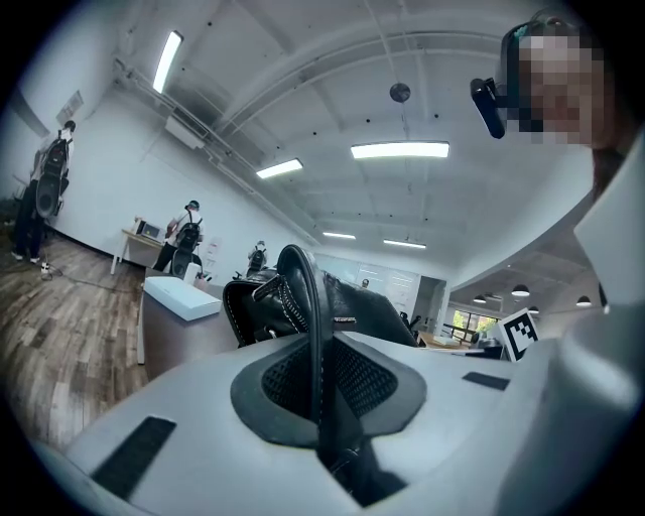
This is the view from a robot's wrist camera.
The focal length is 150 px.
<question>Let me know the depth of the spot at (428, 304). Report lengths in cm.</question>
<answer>559</answer>
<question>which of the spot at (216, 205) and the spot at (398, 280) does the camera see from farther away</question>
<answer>spot at (398, 280)</answer>
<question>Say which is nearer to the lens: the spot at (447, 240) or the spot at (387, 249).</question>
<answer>spot at (447, 240)</answer>
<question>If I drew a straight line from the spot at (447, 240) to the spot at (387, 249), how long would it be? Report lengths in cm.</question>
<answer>223</answer>
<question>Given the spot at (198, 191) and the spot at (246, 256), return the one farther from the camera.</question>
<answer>spot at (246, 256)</answer>
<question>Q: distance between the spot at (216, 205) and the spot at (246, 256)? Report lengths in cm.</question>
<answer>167</answer>
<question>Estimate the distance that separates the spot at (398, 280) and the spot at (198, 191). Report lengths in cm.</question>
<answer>657</answer>
